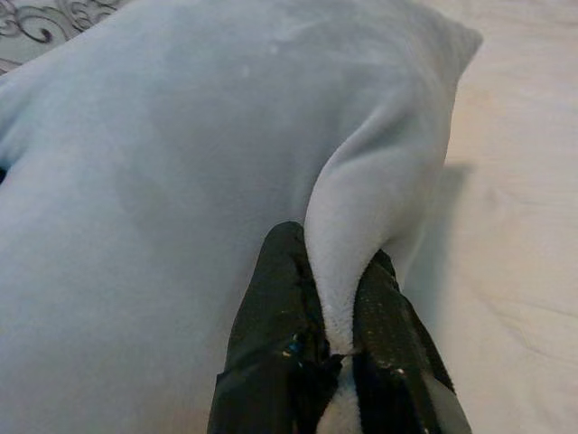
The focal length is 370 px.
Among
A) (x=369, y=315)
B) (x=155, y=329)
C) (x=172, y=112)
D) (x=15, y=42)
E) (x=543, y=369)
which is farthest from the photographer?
(x=15, y=42)

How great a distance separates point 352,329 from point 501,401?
20.1cm

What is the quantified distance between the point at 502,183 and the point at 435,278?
0.129 metres

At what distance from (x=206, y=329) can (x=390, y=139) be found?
0.242ft

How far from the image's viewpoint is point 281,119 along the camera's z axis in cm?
11.3

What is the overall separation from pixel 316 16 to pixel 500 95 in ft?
1.362

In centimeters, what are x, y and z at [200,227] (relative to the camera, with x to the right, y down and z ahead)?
(-2.3, 0.3, 9.9)

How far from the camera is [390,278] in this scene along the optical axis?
71 millimetres

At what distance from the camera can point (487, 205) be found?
0.322 m

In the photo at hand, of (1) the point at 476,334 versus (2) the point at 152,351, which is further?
(1) the point at 476,334

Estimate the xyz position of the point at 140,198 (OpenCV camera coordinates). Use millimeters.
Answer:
(-40, -4, 100)

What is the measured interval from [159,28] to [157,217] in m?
0.074

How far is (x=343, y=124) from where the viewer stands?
113 mm

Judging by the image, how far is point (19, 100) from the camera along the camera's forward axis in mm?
124

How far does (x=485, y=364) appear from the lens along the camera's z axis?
0.225 metres

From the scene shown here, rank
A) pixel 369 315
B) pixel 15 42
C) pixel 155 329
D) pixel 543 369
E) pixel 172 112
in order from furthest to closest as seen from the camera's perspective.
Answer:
1. pixel 15 42
2. pixel 543 369
3. pixel 172 112
4. pixel 155 329
5. pixel 369 315

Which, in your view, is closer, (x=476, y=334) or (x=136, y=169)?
(x=136, y=169)

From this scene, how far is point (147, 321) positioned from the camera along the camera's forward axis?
0.086 metres

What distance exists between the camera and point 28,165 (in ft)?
0.364

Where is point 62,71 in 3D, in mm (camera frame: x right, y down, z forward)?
(-76, -49, 125)

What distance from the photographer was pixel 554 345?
0.222m

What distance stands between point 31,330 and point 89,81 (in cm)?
8.0

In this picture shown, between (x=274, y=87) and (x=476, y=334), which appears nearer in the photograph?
(x=274, y=87)
